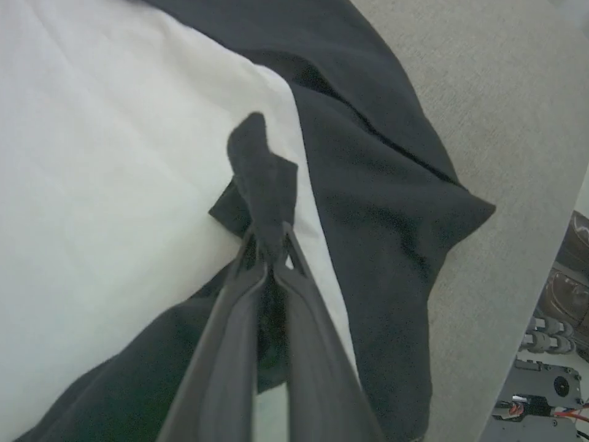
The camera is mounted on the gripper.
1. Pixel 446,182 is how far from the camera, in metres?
0.200 metres
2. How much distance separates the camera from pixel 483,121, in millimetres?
250 millimetres
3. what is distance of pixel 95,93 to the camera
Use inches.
6.4 inches
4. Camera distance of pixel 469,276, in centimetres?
20.8 centimetres
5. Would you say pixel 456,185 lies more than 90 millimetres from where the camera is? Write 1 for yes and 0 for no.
1
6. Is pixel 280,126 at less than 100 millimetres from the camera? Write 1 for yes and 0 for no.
0
